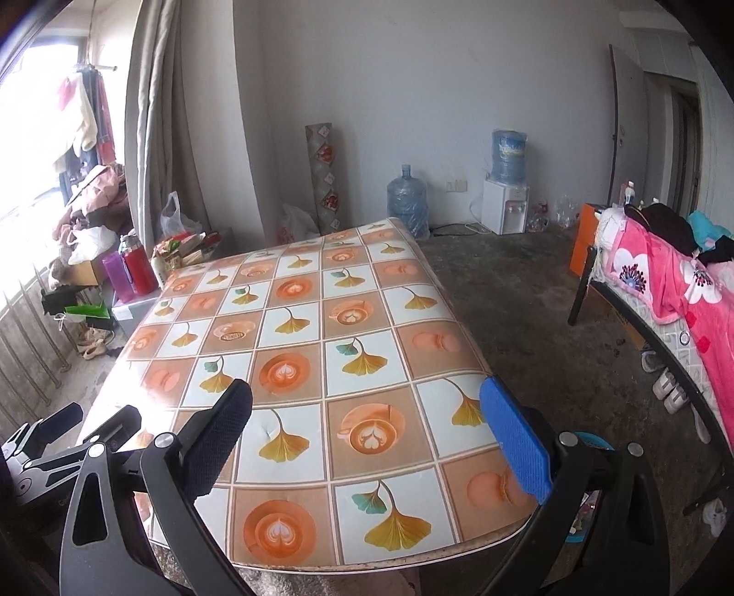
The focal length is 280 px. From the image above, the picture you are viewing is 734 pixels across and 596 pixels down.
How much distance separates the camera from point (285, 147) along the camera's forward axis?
5.196 ft

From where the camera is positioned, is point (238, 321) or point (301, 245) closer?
point (238, 321)

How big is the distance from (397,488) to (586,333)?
1.23m

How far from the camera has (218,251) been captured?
98.3 cm

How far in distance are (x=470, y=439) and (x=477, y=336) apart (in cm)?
89.0

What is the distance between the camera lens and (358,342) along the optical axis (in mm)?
380

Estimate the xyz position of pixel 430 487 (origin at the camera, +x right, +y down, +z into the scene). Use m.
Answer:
(0.058, 0.163, 0.207)

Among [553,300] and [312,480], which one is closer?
[312,480]

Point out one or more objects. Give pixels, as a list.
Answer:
- blue bin (589, 443)

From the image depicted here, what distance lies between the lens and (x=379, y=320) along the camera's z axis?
1.351 feet

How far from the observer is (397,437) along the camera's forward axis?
0.837ft

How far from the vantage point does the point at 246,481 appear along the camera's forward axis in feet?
0.73

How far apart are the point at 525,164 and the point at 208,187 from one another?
2016 millimetres

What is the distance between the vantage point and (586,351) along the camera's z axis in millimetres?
886

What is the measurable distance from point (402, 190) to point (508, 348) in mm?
1170

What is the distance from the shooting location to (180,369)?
1.165 ft

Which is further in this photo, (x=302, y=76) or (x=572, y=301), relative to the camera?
(x=302, y=76)

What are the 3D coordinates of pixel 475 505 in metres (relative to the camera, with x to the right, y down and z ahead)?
(0.096, 0.175, 0.183)
